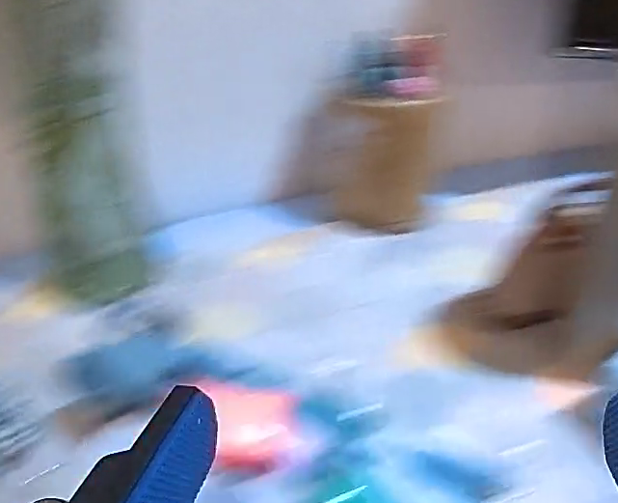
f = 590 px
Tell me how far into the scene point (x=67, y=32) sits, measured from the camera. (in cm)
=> Maybe 32.5 centimetres.
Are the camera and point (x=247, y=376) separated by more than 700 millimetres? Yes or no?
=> no
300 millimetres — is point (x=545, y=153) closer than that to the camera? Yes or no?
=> no
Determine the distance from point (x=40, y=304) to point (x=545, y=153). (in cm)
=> Somewhere around 53.3 centimetres.
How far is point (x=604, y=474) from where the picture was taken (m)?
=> It's roughly 0.287 metres from the lens.
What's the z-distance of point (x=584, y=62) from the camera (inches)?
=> 22.2 inches from the camera.
